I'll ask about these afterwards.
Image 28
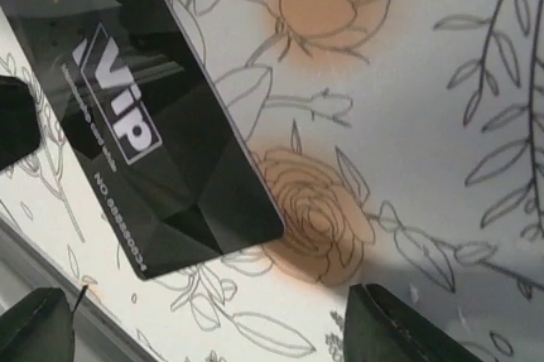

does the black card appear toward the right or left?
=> Left.
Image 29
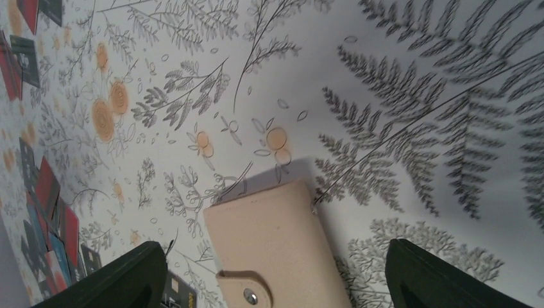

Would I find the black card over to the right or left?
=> Left.
